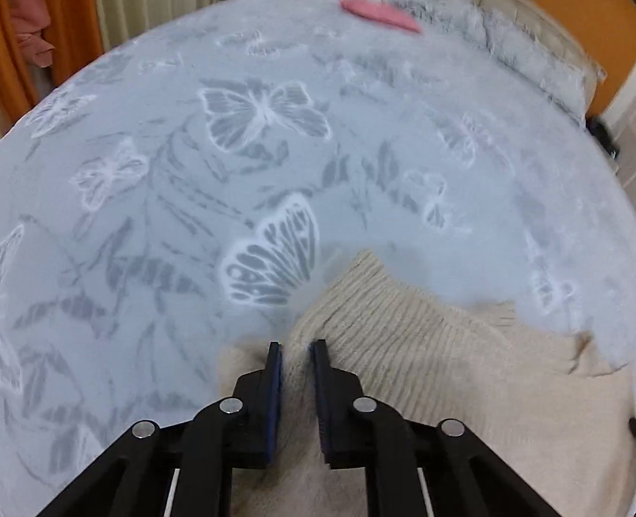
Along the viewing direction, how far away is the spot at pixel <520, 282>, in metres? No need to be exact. 0.21 metres
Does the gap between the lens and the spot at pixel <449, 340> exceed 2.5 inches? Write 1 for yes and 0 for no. 1
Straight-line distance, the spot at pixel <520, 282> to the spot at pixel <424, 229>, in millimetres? 107 millimetres
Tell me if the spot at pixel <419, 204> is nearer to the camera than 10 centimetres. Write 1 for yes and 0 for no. 0
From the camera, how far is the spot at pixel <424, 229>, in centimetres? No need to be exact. 21 centimetres
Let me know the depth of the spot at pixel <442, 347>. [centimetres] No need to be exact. 15 centimetres
